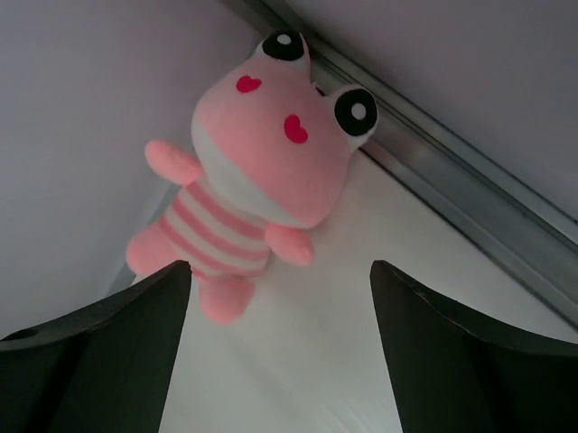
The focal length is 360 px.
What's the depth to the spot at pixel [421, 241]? 24.3 cm.
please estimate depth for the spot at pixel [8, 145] 23.0 cm.
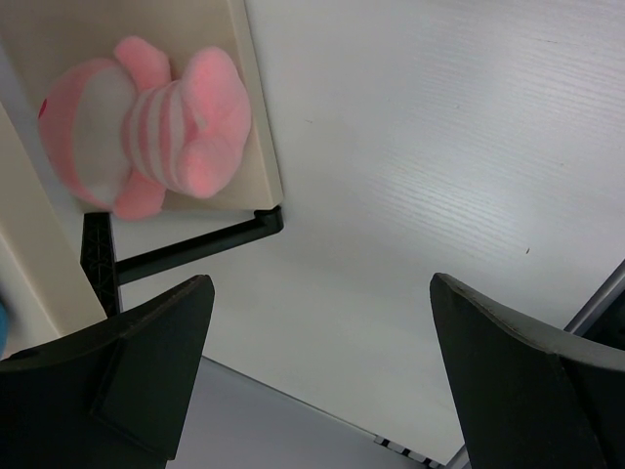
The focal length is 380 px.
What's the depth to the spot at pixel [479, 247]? 32.6 cm.
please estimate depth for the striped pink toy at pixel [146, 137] 26.5 cm.
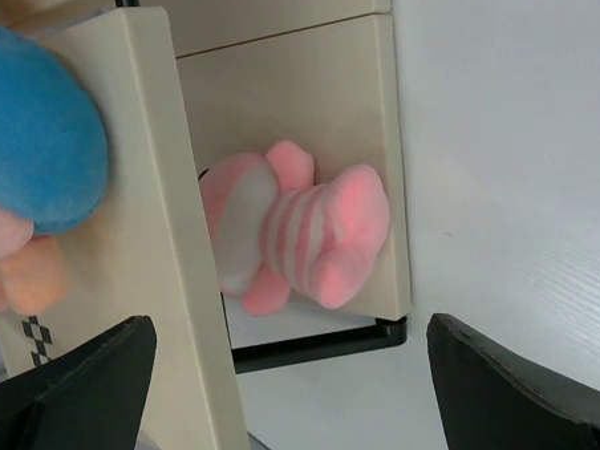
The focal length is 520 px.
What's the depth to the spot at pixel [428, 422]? 45.9 cm.
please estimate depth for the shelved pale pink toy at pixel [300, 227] 36.7 cm.
